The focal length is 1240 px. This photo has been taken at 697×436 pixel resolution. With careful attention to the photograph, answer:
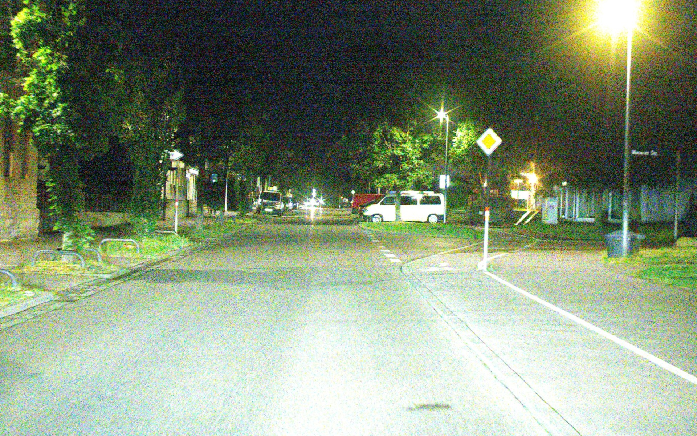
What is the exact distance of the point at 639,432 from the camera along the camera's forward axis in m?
8.20

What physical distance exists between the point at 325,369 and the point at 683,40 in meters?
39.8

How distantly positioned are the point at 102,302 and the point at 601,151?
34651mm

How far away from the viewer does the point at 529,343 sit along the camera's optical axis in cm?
1315

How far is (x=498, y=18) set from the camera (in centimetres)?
6729

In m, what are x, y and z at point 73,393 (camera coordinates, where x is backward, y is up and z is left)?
(-9.73, -1.40, 2.13)

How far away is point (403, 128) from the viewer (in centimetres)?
6964

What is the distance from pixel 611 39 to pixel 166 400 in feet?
157

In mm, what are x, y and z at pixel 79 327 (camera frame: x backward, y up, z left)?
(-14684, -1334, 3151)

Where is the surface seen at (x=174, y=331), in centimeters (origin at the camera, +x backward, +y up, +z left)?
(-1421, -134, 196)

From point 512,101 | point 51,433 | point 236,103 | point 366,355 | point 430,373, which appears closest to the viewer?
point 51,433

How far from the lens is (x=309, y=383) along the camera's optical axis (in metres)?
10.3

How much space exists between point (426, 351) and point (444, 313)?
4.20 metres

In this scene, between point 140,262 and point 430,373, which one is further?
point 140,262

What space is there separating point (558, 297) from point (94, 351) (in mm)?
9061

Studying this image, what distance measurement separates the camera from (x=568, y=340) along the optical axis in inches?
530

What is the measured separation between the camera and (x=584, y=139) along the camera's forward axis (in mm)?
55351

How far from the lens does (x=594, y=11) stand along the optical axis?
179 ft

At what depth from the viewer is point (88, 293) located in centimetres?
1960

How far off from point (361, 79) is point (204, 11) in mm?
24178

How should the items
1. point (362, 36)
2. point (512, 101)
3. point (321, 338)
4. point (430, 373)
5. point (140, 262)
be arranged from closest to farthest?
point (430, 373)
point (321, 338)
point (140, 262)
point (512, 101)
point (362, 36)

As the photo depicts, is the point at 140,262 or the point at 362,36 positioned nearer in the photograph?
the point at 140,262

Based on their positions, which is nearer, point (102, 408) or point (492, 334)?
point (102, 408)
